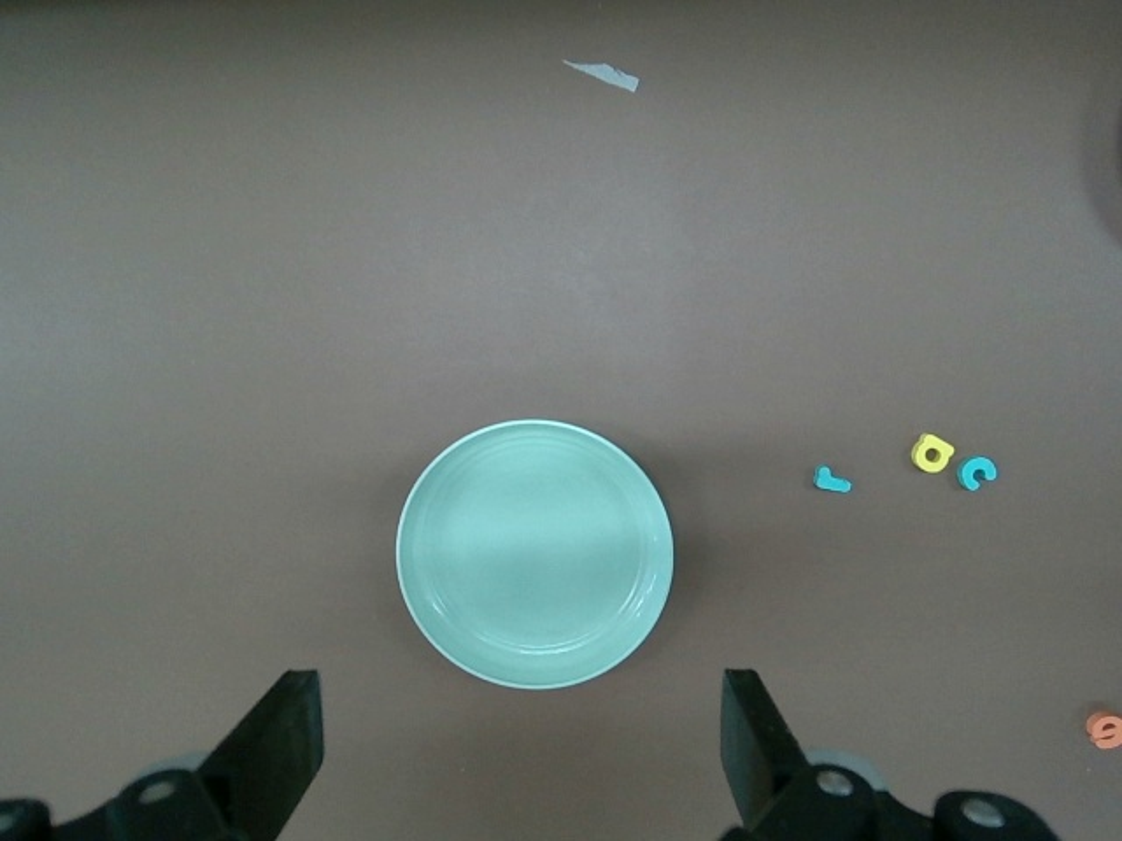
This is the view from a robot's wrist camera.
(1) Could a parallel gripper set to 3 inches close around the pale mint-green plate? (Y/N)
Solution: N
